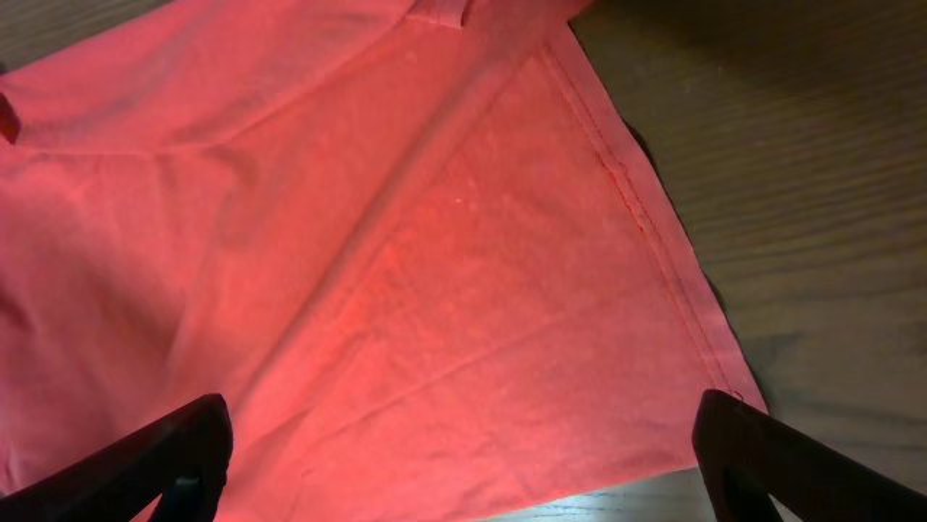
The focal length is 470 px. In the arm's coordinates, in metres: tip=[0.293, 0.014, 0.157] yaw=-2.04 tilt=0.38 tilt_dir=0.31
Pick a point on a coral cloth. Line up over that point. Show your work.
Coral cloth: at (339, 225)
Going straight down, the gripper lands at: (546, 275)
Offset right in the picture ≈ -0.124 m
Offset up in the picture ≈ 0.024 m
Picture right, in the arm's axes = (cos(yaw), sin(yaw)) = (cos(-2.04), sin(-2.04)) = (-0.452, -0.892)
Picture up, in the arm's axes = (-sin(yaw), cos(yaw)) = (0.892, -0.452)
Move = offset right × picture right + offset up × picture up = -0.124 × (-0.452, -0.892) + 0.024 × (0.892, -0.452) = (0.077, 0.100) m
Goal = tip + move = (0.293, 0.014) + (0.077, 0.100) = (0.370, 0.114) m
Distance to move = √(0.077² + 0.100²) = 0.126 m
Already lined up (within 0.02 m)? 0.126 ≥ 0.02, so no
